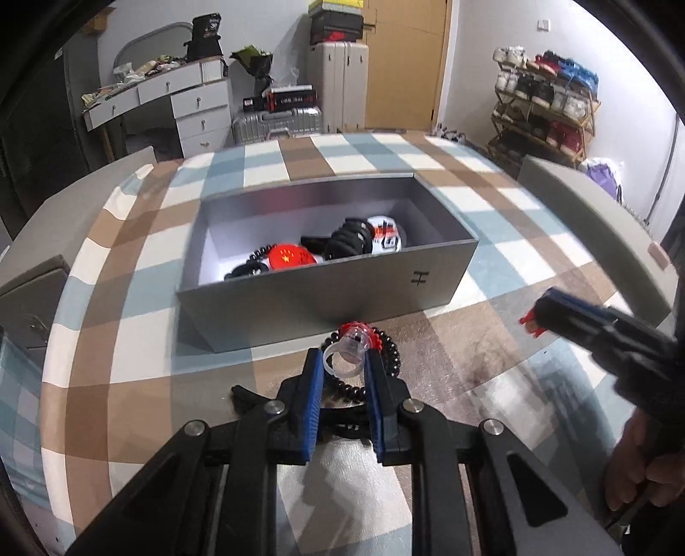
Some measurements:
1. What is the distance between the camera and the surface at <236, 129>?
The camera is separated from the surface at <236, 129> by 42.4 in.
2. is the surface at <546, 269> nearer to camera compared to the surface at <252, 192>
no
3. In this picture, how far from the camera is the surface at <463, 183>?
Looking through the camera, the surface at <463, 183> is about 13.9 in away.
4. Give me the depth of the surface at <177, 245>.
The depth of the surface at <177, 245> is 9.2 in.
5. I want to know how far the surface at <366, 190> is from the camera.
The depth of the surface at <366, 190> is 8.1 in.
6. How far away from the viewer does the surface at <287, 257> sit?
Measured from the camera, the surface at <287, 257> is 7.8 in away.
